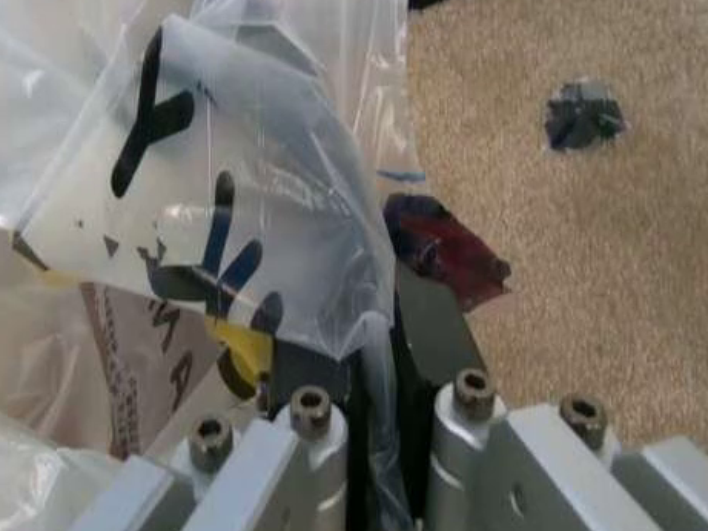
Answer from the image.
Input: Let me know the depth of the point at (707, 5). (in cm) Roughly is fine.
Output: around 45 cm
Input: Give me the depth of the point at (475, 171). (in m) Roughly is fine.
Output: around 0.43 m
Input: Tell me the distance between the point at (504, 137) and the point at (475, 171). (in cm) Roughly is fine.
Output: around 3 cm
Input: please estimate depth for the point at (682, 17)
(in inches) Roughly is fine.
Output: around 18 in
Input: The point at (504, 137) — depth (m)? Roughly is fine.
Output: around 0.44 m
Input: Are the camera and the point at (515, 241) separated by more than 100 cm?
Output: no
